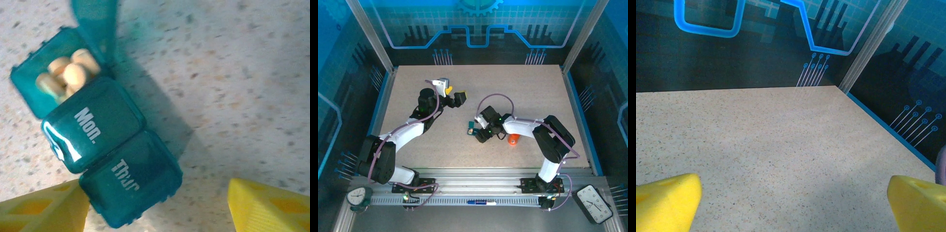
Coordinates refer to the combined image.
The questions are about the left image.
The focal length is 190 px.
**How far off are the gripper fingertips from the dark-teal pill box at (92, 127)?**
It measures 43 mm.

